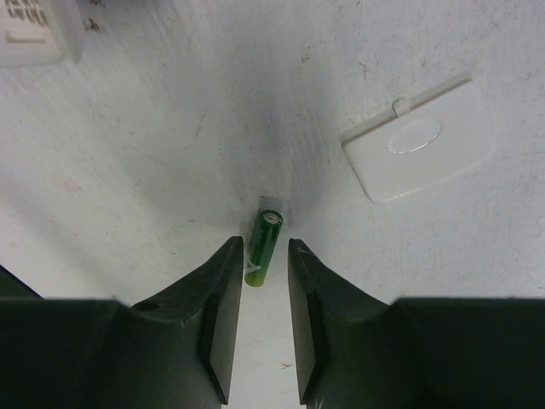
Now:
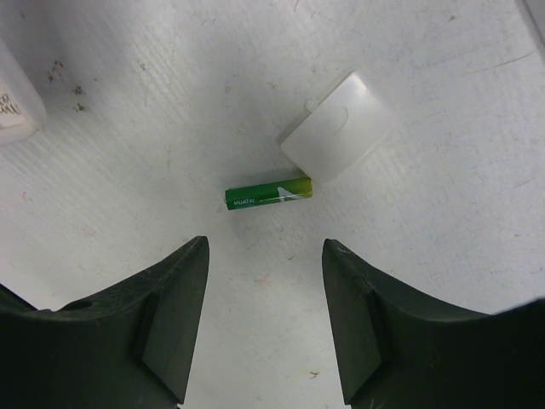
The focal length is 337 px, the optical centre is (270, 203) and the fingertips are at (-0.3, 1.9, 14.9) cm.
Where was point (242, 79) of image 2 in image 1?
[329, 49]
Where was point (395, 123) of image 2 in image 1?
[484, 153]
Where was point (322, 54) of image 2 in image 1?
[443, 45]
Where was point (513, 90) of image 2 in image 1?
out of view
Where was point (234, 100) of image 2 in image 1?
[309, 73]
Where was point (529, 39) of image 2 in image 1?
out of view
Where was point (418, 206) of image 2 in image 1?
[462, 242]
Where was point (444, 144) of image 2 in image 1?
[523, 187]
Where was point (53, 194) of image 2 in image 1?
[30, 131]
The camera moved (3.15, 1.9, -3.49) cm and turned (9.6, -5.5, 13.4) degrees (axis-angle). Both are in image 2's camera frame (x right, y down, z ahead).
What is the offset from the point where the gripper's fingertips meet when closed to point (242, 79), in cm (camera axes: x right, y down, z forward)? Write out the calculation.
In image 1: (329, 49)
Lens distortion: small
Corrected for the turn = (329, 49) rotated by (-9.6, 5.5, -13.4) degrees = (328, 98)
Parallax in x = 328 − 242 = 86 px
Pixels from centre = 328 − 270 = 58 px
Depth = (focal length × move right − pixels from centre × move ahead) / parallax = (337 × 3.15 − 58 × (-3.49)) / 86 = (1061.55 − (-202.42)) / 86 = 1263.97 / 86 = 14.7 cm
Right of the camera = (x − centre x) × depth / focal length = (242 − 270) × 14.7 / 337 = -1.2 cm
Down from the camera = (y − centre y) × depth / focal length = (79 − 203) × 14.7 / 337 = -5.4 cm
Offset = (right, down, depth) − fingertips = (-1.2, -5.4, 14.7) − (-0.3, 1.9, 14.9) = (-0.9, -7.3, -0.2) cm
Between the fingers? no
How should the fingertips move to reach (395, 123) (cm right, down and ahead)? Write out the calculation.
In image 1: (484, 153)
Lens distortion: small
Corrected for the turn = (484, 153) rotated by (-9.6, 5.5, -13.4) degrees = (514, 154)
Parallax in x = 514 − 395 = 119 px
Pixels from centre = 514 − 270 = 244 px
Depth = (focal length × move right − pixels from centre × move ahead) / parallax = (337 × 3.15 − 244 × (-3.49)) / 119 = (1061.55 − (-851.56)) / 119 = 1913.11 / 119 = 16.1 cm
Right of the camera = (x − centre x) × depth / focal length = (395 − 270) × 16.1 / 337 = 6.0 cm
Down from the camera = (y − centre y) × depth / focal length = (123 − 203) × 16.1 / 337 = -3.8 cm
Offset = (right, down, depth) − fingertips = (6.0, -3.8, 16.1) − (-0.3, 1.9, 14.9) = (6.3, -5.7, 1.2) cm
Between the fingers? no
